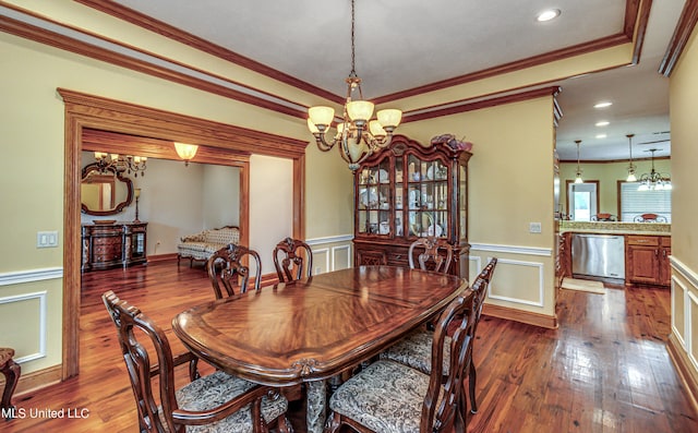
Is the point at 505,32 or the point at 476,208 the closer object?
the point at 505,32

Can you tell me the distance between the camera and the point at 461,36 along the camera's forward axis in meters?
2.81

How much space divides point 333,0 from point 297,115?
1.96 metres

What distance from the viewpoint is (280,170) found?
5.73 metres

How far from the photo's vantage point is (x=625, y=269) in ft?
18.2

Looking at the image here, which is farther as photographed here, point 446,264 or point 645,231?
point 645,231

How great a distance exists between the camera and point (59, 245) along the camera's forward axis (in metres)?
2.44

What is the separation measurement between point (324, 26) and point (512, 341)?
3.43m

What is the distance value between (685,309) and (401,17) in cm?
319

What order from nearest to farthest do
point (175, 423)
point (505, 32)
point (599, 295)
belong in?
1. point (175, 423)
2. point (505, 32)
3. point (599, 295)

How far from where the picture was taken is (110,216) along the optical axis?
288 inches

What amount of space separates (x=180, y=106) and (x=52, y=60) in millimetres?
925

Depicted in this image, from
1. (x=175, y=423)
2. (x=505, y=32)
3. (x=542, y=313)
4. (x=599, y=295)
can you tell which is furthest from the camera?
(x=599, y=295)

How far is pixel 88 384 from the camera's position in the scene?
7.98 ft

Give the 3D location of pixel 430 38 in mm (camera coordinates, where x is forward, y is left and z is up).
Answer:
(2855, -727, 1590)

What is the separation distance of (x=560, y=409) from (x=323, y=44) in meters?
3.41

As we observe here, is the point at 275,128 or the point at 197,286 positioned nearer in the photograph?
the point at 275,128

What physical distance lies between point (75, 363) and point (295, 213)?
2622 millimetres

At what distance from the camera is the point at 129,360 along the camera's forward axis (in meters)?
1.21

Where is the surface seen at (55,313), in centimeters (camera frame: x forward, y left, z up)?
(244, 225, -74)

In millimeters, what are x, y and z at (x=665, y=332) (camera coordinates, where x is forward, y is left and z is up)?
(3428, -3402, -1241)

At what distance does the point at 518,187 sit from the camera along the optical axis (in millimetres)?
3748

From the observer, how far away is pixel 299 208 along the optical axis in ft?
14.3
